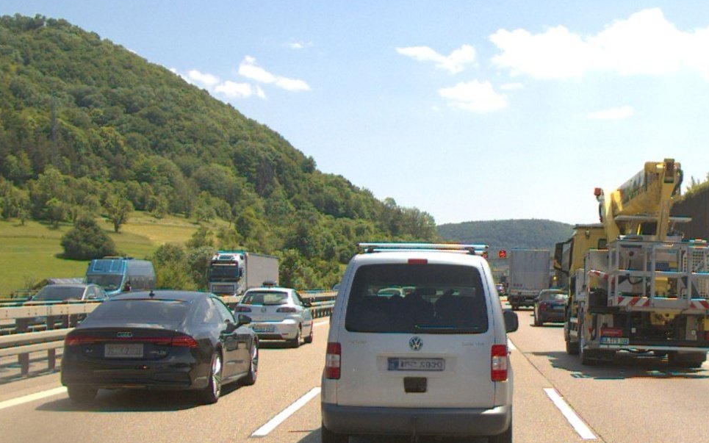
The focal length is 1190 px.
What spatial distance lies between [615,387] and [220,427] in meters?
7.38

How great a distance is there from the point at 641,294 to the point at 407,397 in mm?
11425

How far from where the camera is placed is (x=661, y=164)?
69.5ft

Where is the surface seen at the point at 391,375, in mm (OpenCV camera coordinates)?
(302, 1221, 9816)

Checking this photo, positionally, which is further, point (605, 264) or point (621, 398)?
point (605, 264)

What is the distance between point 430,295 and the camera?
10.1 metres

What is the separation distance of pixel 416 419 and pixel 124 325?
5.90m

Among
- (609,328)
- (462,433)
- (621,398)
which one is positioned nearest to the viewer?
(462,433)

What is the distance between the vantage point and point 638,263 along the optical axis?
2220cm

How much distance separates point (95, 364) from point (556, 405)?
5.81 meters

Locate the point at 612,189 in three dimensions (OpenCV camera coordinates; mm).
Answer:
(6007, -723, 27345)

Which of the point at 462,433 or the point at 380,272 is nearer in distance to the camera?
the point at 462,433

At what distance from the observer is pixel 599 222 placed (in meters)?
27.3

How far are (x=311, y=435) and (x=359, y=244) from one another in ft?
7.89

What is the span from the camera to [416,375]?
9.82m

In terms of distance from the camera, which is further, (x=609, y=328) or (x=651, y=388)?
(x=609, y=328)

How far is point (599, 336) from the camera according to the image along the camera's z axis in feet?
73.2

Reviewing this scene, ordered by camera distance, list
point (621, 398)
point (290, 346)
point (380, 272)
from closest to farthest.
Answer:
point (380, 272) → point (621, 398) → point (290, 346)

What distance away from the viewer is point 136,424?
527 inches

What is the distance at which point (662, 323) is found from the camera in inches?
844

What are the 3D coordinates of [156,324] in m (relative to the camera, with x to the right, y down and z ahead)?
(-2.39, 1.19, 14.67)

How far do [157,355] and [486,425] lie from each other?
5.93 metres

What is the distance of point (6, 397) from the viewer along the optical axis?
16.7 metres
